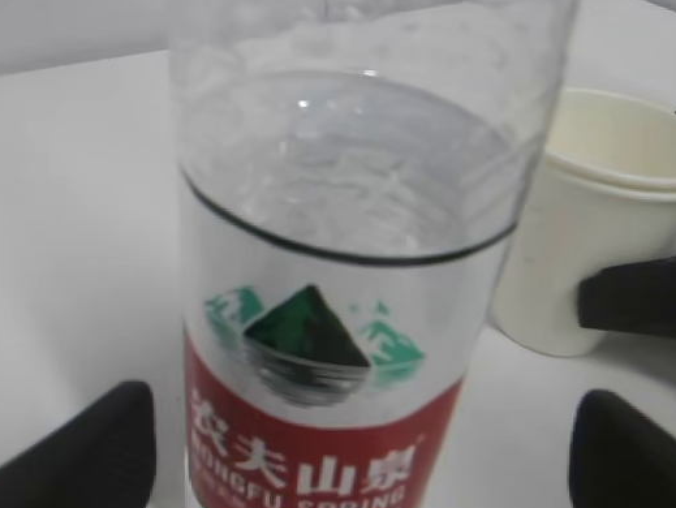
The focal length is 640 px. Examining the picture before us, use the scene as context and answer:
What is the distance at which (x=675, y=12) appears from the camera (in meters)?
0.69

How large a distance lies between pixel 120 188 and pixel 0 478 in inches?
9.91

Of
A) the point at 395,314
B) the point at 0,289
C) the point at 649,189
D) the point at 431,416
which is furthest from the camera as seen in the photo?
the point at 0,289

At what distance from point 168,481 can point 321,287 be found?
0.401 feet

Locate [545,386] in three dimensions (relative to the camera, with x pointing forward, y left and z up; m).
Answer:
(0.231, -0.075, -0.048)

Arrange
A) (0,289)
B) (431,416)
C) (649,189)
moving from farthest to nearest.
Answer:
1. (0,289)
2. (649,189)
3. (431,416)

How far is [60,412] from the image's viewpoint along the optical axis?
20.7cm

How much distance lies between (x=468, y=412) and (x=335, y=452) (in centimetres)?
11.3

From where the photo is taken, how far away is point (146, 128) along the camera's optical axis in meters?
0.37

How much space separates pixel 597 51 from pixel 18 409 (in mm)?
523

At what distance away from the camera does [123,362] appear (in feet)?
0.74

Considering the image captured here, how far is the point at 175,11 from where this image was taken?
0.44 m

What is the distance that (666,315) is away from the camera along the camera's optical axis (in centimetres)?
20.5

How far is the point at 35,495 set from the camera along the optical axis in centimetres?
7.5

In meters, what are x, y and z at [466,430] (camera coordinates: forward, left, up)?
(0.213, -0.043, -0.059)

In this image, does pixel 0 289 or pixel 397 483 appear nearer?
pixel 397 483

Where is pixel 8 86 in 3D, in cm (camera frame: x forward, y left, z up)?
(38.9, 19.5, 9.9)

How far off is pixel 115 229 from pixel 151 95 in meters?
0.14

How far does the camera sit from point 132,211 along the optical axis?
0.30 m

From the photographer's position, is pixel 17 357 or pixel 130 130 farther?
pixel 130 130

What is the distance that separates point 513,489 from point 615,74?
414mm

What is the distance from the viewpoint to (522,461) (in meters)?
0.20

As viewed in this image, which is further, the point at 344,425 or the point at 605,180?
the point at 605,180
